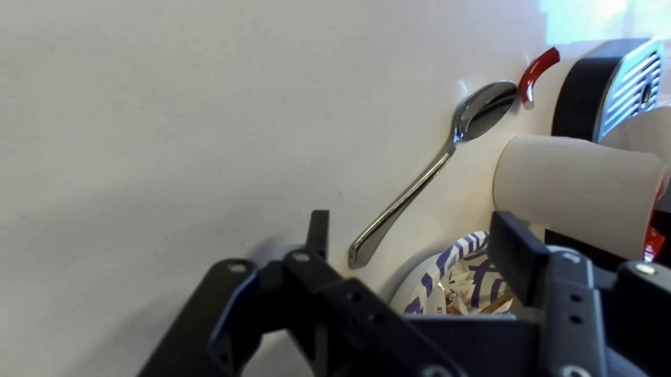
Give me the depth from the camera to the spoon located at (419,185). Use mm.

249

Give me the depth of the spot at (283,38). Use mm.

166

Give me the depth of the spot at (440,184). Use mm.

266

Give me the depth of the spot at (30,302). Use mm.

130

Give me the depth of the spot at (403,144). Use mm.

232

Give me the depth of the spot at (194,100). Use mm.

148

